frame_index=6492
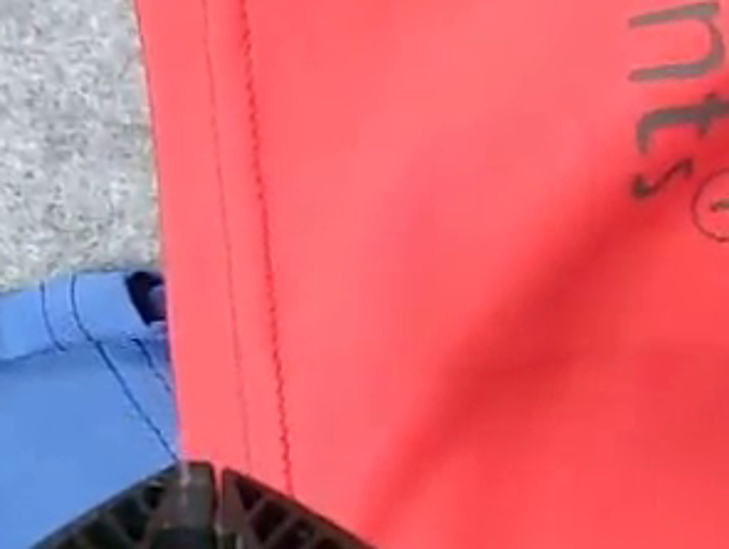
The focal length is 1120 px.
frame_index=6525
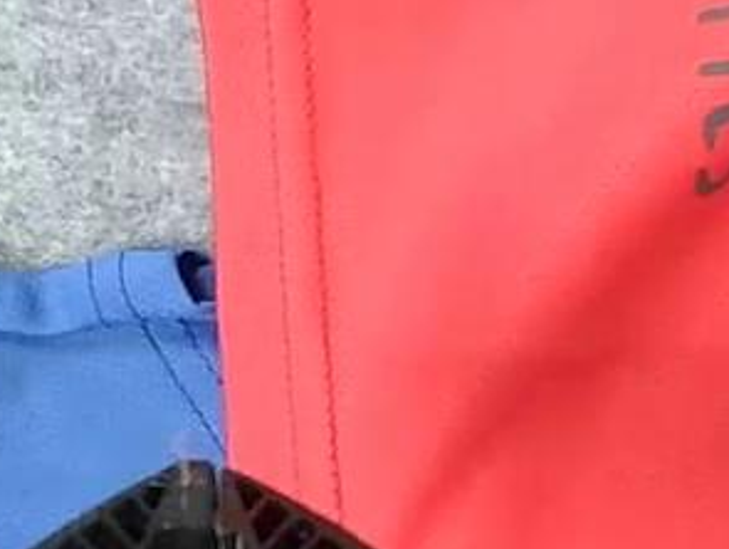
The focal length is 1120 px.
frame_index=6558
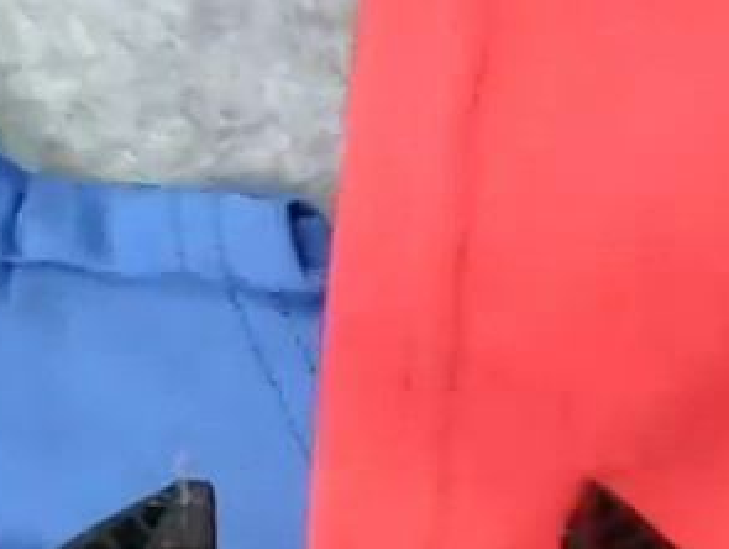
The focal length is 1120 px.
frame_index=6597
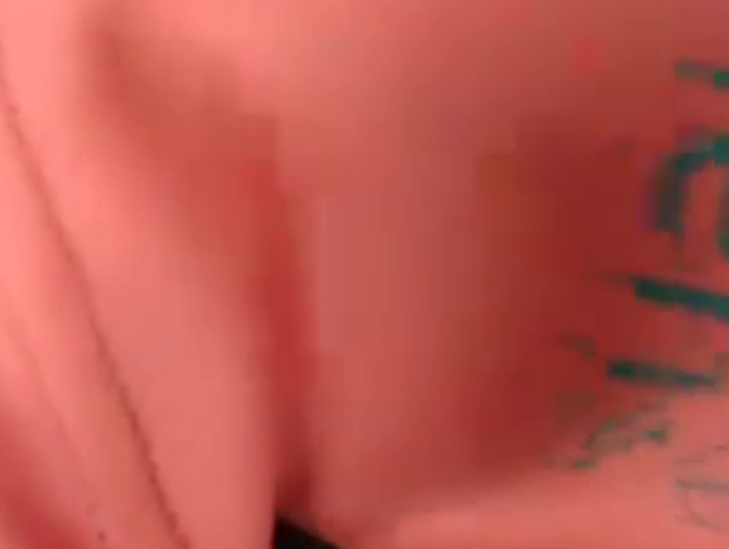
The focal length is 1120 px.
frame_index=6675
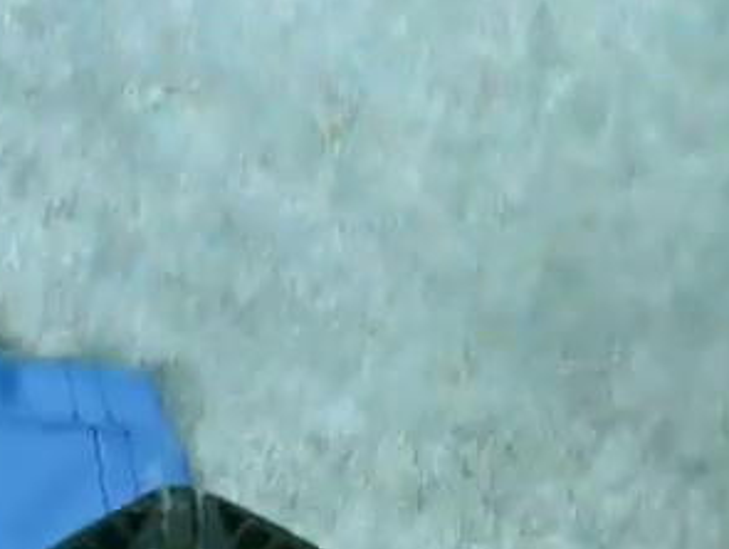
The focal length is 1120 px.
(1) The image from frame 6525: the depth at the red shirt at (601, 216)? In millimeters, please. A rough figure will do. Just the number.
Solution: 170
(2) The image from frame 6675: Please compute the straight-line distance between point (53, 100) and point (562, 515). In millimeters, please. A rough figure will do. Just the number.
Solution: 136
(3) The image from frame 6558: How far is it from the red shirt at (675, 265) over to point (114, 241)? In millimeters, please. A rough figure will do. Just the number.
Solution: 74
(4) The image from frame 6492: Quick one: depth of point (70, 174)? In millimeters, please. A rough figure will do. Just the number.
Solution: 193
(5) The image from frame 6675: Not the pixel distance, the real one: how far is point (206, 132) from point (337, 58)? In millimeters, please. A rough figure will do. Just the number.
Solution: 30
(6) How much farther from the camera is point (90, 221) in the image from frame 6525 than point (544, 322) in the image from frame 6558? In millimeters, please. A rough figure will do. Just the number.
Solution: 44
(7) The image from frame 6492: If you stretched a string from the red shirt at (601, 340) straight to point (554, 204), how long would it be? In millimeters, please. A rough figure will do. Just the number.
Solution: 23
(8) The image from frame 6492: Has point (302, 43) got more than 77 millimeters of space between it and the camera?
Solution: yes
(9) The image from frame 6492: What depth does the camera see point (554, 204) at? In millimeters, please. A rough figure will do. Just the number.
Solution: 171
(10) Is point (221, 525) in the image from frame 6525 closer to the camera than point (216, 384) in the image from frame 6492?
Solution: yes
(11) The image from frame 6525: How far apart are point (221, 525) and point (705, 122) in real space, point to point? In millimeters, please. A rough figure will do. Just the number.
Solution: 96
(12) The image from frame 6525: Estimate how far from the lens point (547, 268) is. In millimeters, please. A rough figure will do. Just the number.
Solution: 171
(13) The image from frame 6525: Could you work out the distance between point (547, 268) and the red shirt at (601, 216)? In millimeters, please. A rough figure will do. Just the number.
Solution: 11
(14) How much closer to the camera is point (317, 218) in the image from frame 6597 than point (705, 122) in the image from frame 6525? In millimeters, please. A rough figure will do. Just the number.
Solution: 66
